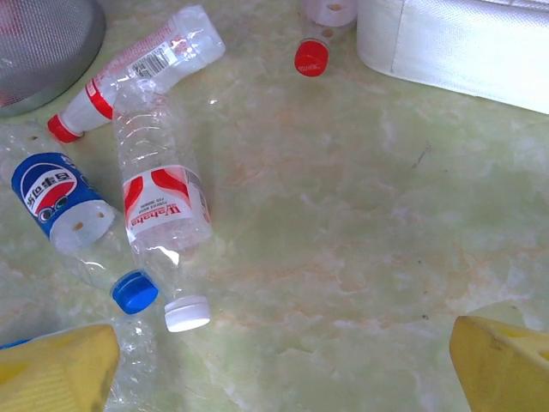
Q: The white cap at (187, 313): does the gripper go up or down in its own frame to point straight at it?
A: down
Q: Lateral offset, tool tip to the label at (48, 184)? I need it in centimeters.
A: left 19.8 centimeters
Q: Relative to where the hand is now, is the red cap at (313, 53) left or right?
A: right
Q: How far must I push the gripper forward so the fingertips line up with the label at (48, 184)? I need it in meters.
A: 0.197 meters
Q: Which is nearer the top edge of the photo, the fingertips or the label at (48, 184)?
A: the label at (48, 184)
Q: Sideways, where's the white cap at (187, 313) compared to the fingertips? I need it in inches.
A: left 2.6 inches
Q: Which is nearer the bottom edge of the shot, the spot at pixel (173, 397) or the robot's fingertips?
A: the spot at pixel (173, 397)
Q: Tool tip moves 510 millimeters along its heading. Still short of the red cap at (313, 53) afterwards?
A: no
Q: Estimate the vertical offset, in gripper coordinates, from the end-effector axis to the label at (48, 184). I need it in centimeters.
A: down 3.0 centimeters
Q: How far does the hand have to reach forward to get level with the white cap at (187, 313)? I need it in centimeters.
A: 11.4 centimeters
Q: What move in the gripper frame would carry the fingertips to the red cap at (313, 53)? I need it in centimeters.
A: right 3.1 centimeters; up 7.2 centimeters; forward 26.0 centimeters
